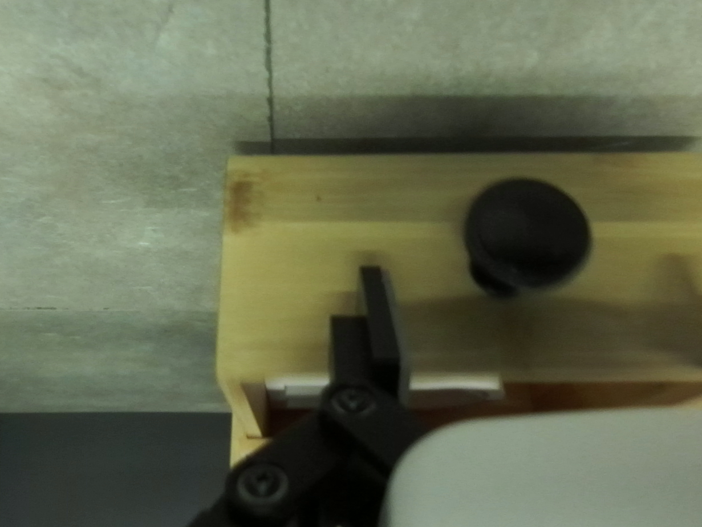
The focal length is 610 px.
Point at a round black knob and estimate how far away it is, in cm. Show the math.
Location: (528, 235)
Opposite edges: (465, 247), (586, 221)
Size in the image = √((586 − 465)² + (247 − 221)²) = 124 px
Physical size ≈ 3.2 cm
Distance = focal length × physical size ÷ size in the image = 610 × 3.2 ÷ 124 = 15.7 cm
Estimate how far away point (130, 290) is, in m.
0.318
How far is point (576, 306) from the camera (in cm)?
16.4
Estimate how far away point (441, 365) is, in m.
0.158
